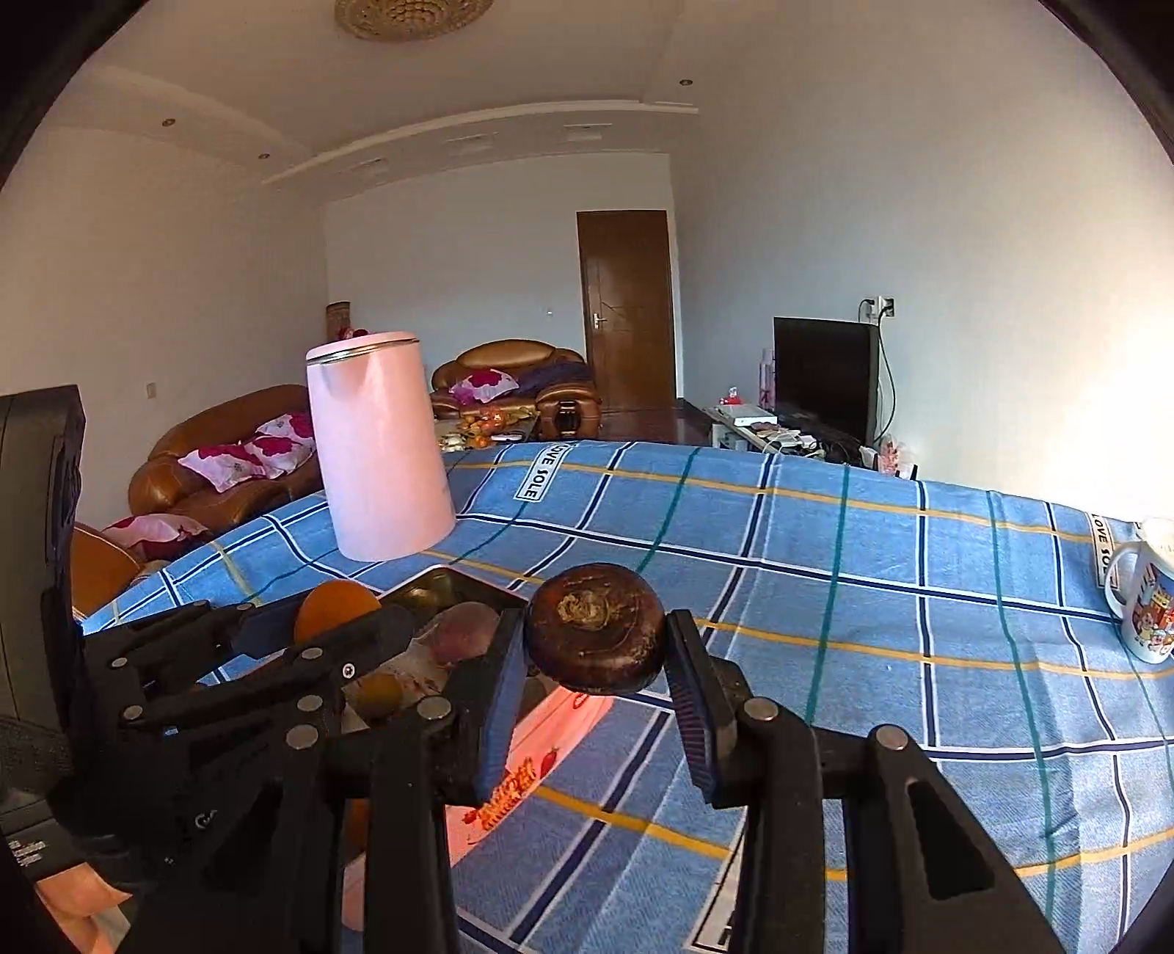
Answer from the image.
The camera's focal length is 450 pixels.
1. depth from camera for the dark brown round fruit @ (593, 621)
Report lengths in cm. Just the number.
11.1
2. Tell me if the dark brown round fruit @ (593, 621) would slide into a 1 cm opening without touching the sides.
no
